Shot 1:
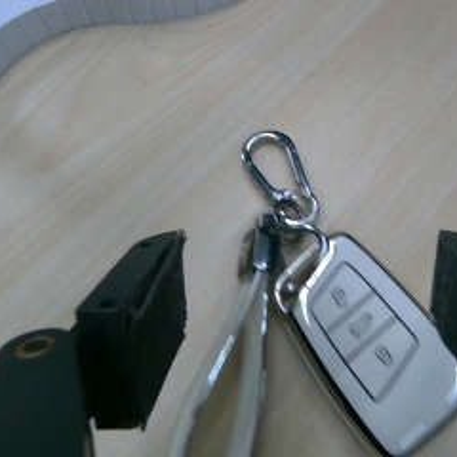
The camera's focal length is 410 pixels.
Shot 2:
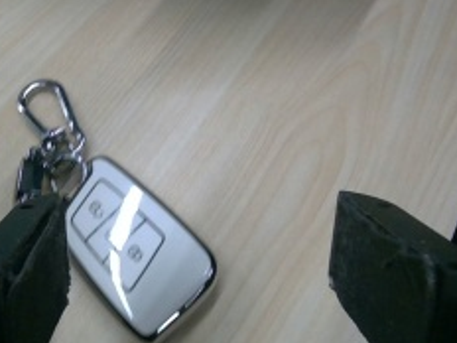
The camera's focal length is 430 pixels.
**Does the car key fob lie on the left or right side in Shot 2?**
left

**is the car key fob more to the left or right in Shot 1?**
right

